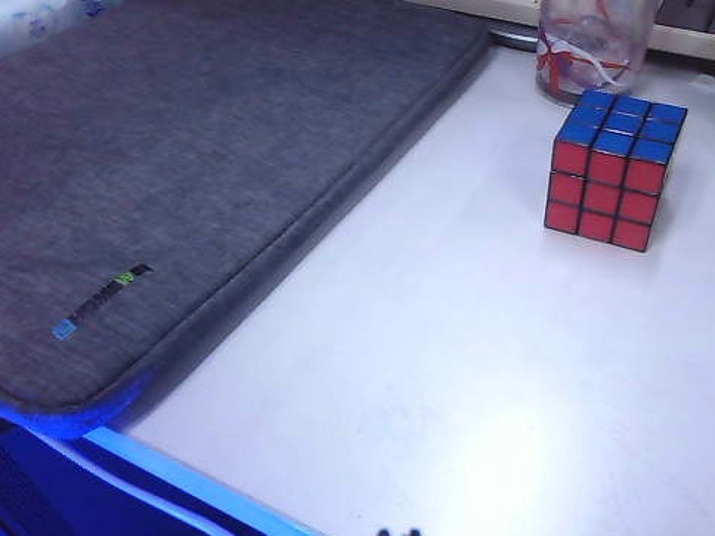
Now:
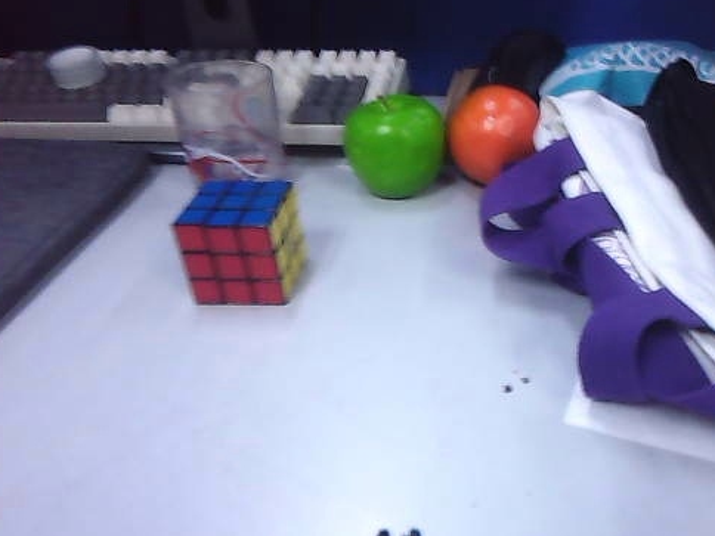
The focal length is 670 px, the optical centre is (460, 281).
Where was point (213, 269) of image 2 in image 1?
[581, 197]
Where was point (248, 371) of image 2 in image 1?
[609, 328]
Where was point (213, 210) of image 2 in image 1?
[599, 131]
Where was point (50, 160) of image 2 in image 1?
[396, 24]
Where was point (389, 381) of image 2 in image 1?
out of view
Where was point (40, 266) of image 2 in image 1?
[391, 146]
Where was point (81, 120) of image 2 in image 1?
out of view
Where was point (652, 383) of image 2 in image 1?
out of view
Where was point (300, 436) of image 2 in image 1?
[677, 431]
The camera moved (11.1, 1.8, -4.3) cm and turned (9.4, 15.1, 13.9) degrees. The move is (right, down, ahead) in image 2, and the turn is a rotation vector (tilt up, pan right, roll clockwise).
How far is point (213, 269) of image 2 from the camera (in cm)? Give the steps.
In image 1: (581, 197)
Lens distortion: small
Without the rotation = (581, 197) rotated by (-9.4, -15.1, -13.9) degrees = (394, 302)
Disparity in x = 394 − 213 = 181 px
Pixels from centre = 394 − 460 = -66 px
Depth = (focal length × move right − pixels from centre × move ahead) / disparity = (670 × 11.1 − (-66) × (-4.3)) / 181 = (7437 − 283.8) / 181 = 7153.2 / 181 = 39.5 cm
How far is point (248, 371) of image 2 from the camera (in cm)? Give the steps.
In image 1: (609, 328)
Lens distortion: small
Without the rotation = (609, 328) rotated by (-9.4, -15.1, -13.9) degrees = (453, 422)
Disparity in x = 453 − 248 = 205 px
Pixels from centre = 453 − 460 = -7 px
Depth = (focal length × move right − pixels from centre × move ahead) / disparity = (670 × 11.1 − (-7) × (-4.3)) / 205 = (7437 − 30.1) / 205 = 7406.9 / 205 = 36.1 cm
